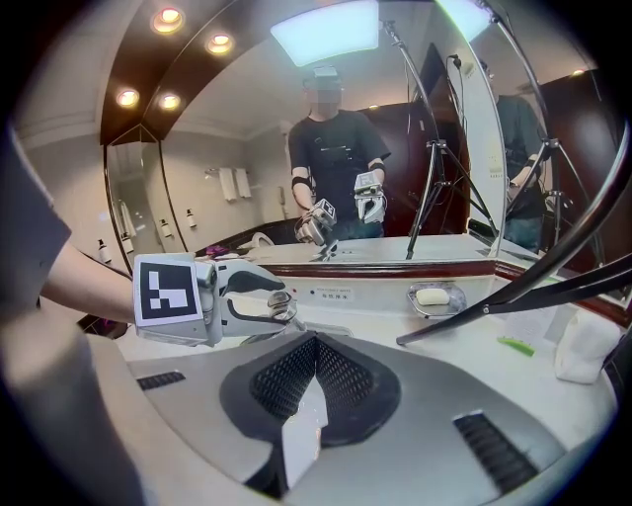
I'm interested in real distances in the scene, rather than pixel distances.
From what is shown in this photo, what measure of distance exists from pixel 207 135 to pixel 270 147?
765 millimetres

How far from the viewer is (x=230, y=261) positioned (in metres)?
0.203

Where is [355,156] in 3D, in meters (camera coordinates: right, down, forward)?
(0.207, -0.531, 0.703)

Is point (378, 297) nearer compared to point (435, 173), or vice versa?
point (378, 297)

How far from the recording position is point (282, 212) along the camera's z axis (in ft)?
6.302

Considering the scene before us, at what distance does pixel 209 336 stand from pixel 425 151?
182.4cm

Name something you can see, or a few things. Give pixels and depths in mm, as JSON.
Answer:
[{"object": "lever", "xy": [278, 299], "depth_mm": 282}]

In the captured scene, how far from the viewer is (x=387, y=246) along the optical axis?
69.1 centimetres

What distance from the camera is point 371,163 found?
0.682m

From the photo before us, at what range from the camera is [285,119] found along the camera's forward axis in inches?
57.18

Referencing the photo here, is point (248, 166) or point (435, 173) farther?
point (248, 166)

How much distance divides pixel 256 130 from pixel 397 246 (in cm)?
218.8

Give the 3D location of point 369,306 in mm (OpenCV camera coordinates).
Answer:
(123, 121, 330)

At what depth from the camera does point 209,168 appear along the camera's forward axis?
1.250 m

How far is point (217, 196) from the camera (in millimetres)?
1361

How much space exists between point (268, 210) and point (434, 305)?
207.6 centimetres

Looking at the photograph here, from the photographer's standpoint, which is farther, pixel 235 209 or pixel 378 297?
pixel 235 209

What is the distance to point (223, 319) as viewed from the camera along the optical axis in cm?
15.7
